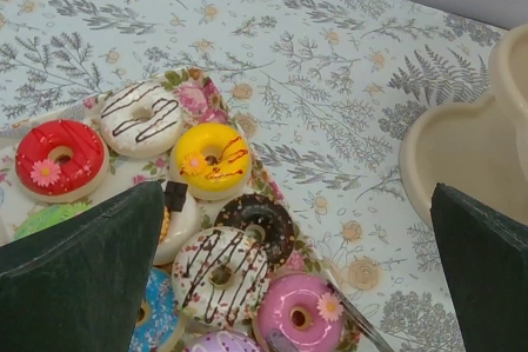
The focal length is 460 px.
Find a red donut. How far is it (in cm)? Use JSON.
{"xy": [61, 155], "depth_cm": 36.9}
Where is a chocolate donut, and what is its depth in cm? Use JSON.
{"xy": [255, 214], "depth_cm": 36.8}
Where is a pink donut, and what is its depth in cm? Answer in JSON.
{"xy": [289, 309], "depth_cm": 34.3}
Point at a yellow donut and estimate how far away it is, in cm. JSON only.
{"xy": [211, 158], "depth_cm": 40.7}
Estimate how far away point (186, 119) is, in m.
0.429
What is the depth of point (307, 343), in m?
0.336
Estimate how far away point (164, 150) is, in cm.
39.3
